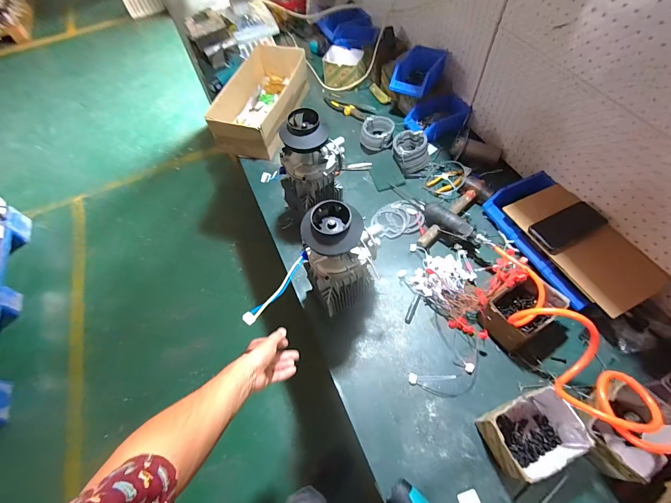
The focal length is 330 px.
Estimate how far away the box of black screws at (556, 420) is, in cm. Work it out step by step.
Edges: (494, 458), (575, 411)
Physical size ≈ 17.4 cm
Apparent size = √((575 − 494)² + (458 − 411)²) = 94 px
Distance = focal length × physical size ÷ apparent size = 330 × 17.4 ÷ 94 = 61.1 cm
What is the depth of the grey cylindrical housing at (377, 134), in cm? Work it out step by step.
Edges: (375, 115), (375, 152)
Physical size ≈ 12.1 cm
Apparent size = 152 − 115 = 37 px
Distance = focal length × physical size ÷ apparent size = 330 × 12.1 ÷ 37 = 107.9 cm
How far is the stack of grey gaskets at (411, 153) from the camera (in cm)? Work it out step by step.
Edges: (409, 130), (409, 176)
Physical size ≈ 14.3 cm
Apparent size = 176 − 130 = 46 px
Distance = focal length × physical size ÷ apparent size = 330 × 14.3 ÷ 46 = 102.6 cm
